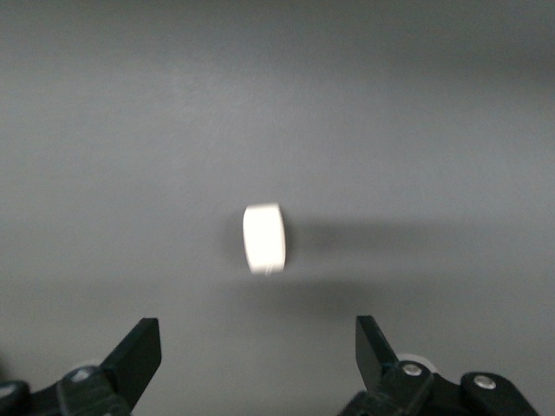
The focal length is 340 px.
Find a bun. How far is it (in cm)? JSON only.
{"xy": [264, 238], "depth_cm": 31.6}
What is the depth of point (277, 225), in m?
0.320
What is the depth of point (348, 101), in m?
0.332
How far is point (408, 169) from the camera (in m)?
0.341
